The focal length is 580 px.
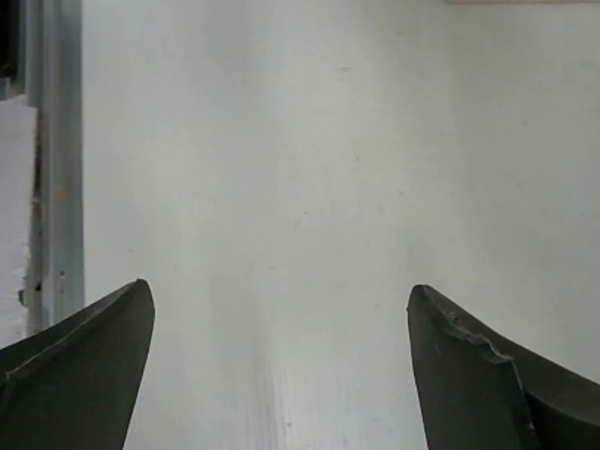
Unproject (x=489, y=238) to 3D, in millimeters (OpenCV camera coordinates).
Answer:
(111, 8, 338)

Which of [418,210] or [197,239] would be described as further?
[197,239]

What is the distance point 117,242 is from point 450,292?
22.5 cm

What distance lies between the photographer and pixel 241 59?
42.0cm

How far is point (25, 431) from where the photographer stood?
0.083 meters

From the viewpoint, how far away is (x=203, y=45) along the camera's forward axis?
43.3 cm

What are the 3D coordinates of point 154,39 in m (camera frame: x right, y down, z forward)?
(-0.112, -0.143, 0.447)

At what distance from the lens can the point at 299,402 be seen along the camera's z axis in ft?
1.108

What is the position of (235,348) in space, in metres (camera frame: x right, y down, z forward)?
(-0.040, 0.077, 0.357)

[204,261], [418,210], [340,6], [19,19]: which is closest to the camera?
[418,210]

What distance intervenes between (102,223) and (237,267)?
0.357ft

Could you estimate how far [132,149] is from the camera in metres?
0.421

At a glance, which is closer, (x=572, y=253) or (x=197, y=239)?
(x=572, y=253)

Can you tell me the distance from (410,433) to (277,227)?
0.148 metres

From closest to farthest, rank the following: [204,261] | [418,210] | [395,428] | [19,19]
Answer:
[395,428] < [418,210] < [204,261] < [19,19]

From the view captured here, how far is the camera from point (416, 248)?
347 mm

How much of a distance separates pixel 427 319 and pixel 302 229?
9.55 inches

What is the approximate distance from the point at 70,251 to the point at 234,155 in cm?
13.7

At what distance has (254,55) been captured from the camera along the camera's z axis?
419 mm

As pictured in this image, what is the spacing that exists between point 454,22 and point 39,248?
1.086 feet

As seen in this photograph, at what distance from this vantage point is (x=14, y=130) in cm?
45.5

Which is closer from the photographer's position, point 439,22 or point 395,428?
point 395,428

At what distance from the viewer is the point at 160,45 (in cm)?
44.4
